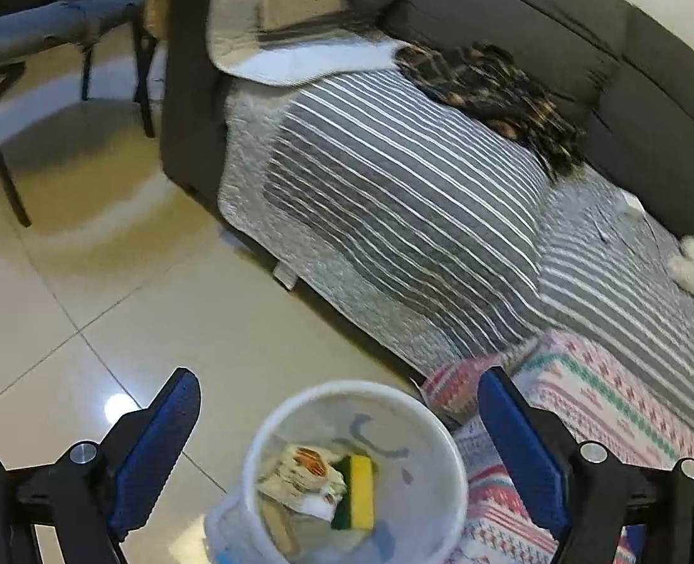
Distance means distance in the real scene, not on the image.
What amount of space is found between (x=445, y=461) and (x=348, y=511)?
0.441ft

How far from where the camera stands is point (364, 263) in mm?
580

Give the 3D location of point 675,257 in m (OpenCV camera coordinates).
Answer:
(0.626, -0.042, 0.545)

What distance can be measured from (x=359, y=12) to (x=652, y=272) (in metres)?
0.787

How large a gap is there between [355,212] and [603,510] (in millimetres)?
516

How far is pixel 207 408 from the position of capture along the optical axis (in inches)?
22.30

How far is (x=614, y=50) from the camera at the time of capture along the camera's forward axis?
631 mm

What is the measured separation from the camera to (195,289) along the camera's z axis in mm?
689

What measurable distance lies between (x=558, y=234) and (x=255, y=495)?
0.509 m

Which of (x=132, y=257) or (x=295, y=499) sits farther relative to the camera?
(x=132, y=257)

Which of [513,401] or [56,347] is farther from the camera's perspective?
[56,347]

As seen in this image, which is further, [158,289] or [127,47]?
[127,47]

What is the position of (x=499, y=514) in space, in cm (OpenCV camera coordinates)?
(13.0, 19.9, 27.3)

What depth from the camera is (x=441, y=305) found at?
0.542m

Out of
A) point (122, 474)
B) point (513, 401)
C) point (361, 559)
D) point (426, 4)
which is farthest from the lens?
point (426, 4)

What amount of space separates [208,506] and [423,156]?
57.7cm

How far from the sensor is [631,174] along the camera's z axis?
69.1cm

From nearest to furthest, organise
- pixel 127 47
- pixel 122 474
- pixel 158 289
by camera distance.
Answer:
pixel 122 474 → pixel 158 289 → pixel 127 47

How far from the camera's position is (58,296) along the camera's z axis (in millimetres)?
582

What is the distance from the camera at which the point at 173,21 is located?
54.5 cm

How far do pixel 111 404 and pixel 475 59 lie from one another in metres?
0.917

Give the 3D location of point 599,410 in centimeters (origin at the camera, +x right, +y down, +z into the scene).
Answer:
(29.0, 15.0, 36.2)

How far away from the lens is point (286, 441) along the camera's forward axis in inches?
14.51
